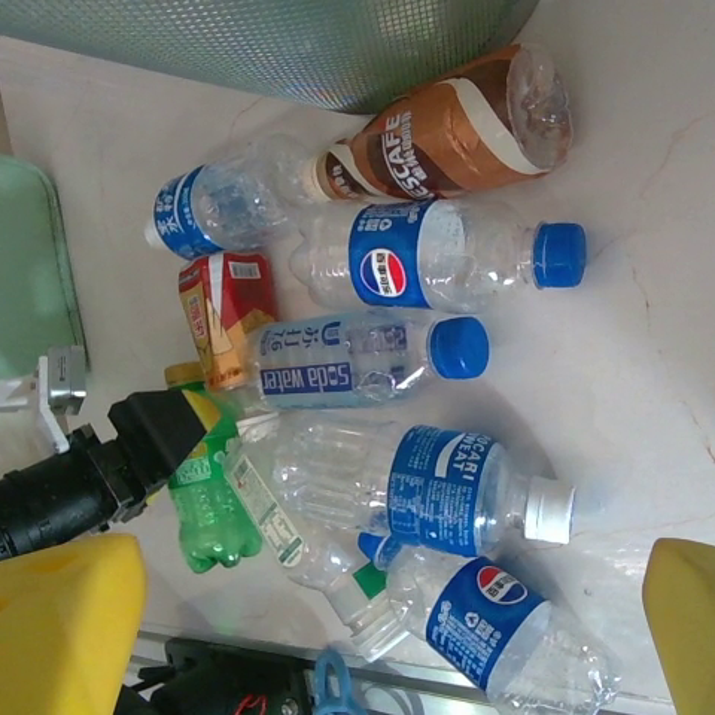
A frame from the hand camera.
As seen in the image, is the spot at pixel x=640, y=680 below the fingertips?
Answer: yes
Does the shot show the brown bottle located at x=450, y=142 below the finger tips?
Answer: no
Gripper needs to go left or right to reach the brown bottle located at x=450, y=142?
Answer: right
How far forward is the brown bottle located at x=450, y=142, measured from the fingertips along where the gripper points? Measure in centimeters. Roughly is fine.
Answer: 21 centimeters
